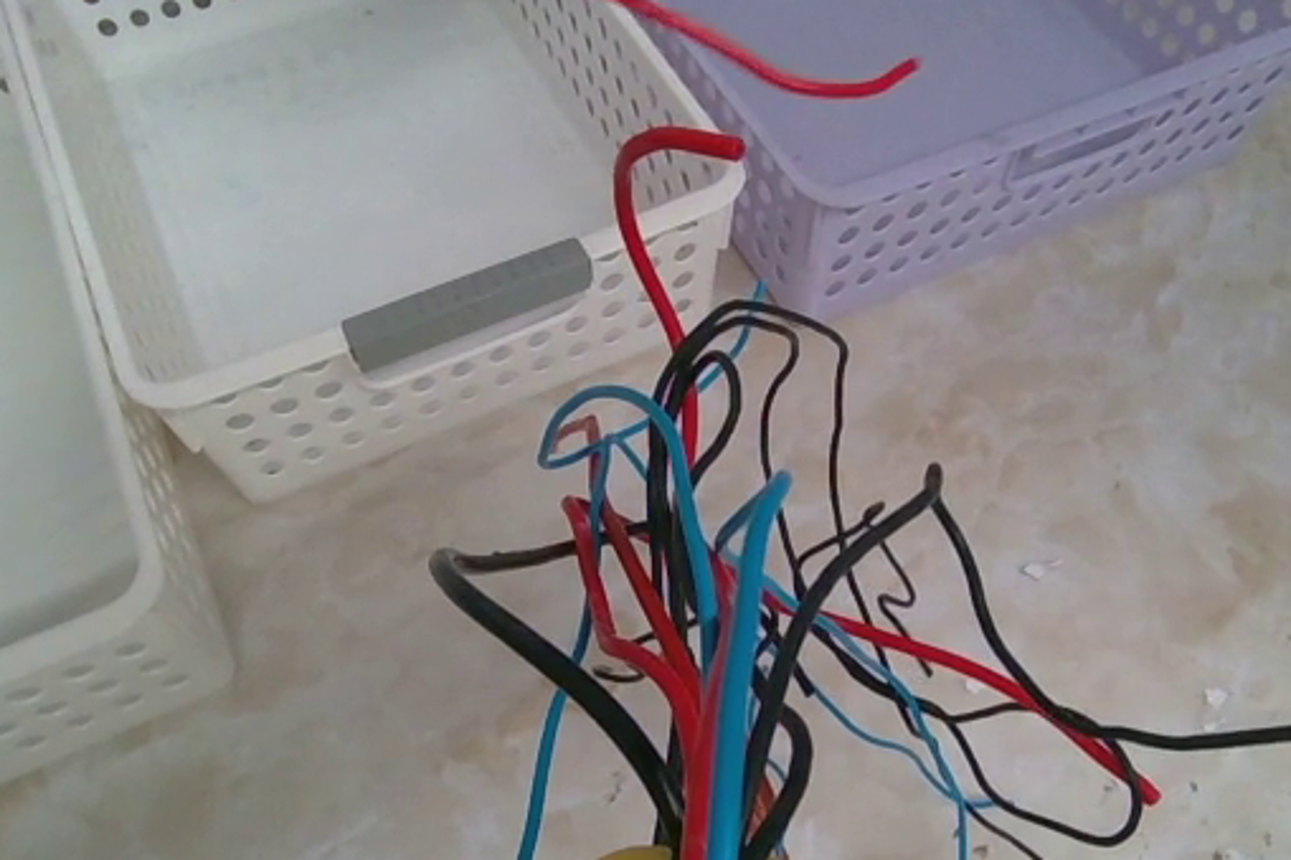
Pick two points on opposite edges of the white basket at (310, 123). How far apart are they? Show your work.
Physical span ≈ 20.7 cm
Edge pixels: (76, 232), (658, 53)
Apparent span = √((658 − 76)² + (232 − 53)²) = 609 px
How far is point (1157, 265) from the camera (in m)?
0.431
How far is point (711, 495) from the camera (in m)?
0.373
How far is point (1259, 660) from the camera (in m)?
0.346
